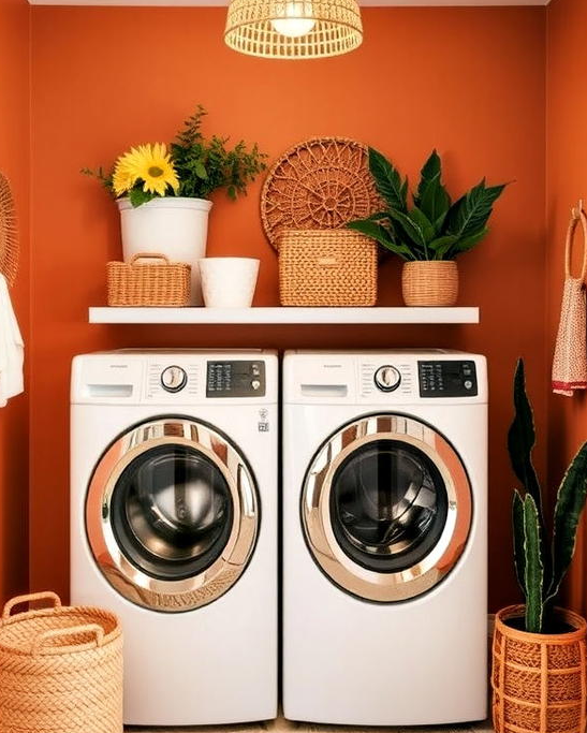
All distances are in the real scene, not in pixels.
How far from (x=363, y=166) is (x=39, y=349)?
1.38 meters

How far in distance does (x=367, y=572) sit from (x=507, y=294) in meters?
1.22

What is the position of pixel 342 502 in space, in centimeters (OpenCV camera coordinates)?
(16, 43, 303)

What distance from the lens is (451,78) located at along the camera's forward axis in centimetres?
355

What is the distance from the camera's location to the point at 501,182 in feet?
11.7

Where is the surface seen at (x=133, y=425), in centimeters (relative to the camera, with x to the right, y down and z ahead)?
(-50, 18, 299)

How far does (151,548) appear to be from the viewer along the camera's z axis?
303 cm

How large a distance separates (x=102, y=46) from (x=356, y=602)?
7.19 feet

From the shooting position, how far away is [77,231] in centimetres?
355

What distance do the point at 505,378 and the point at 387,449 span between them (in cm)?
77

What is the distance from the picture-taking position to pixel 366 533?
9.99 feet

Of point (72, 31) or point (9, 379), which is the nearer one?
point (9, 379)

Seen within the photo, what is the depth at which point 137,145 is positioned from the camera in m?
3.54

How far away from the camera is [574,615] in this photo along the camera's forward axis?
118 inches

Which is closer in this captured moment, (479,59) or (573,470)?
(573,470)

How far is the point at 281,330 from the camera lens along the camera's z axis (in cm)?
359

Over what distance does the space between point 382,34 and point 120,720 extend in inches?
99.3

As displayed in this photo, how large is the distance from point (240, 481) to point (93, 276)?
1.07 metres

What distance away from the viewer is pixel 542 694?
280cm

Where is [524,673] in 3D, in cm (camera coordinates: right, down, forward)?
(69, 91, 284)

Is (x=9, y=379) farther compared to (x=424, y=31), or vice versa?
(x=424, y=31)
